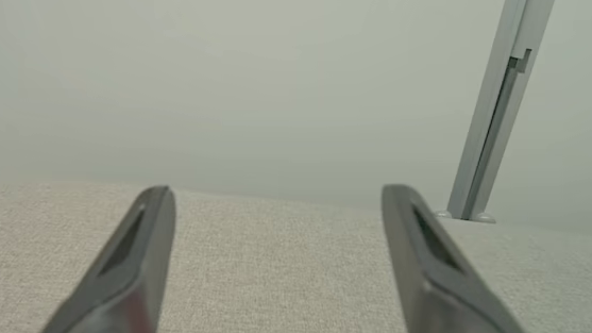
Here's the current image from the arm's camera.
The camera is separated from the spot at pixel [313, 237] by 43 centimeters.
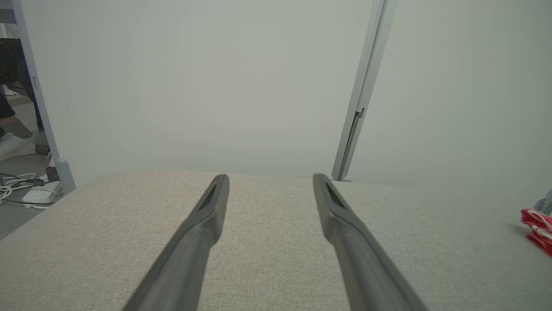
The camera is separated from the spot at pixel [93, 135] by 68 centimeters.
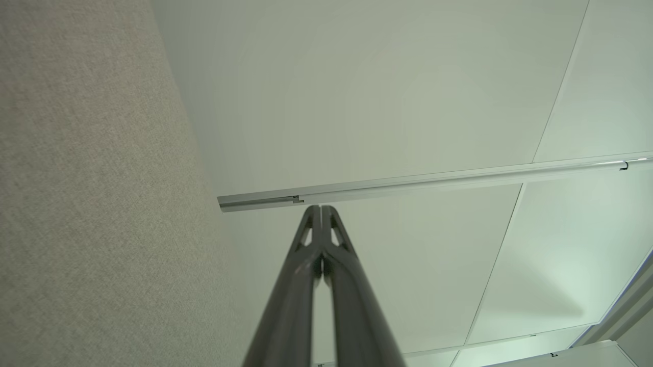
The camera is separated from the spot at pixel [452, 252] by 99 centimeters.
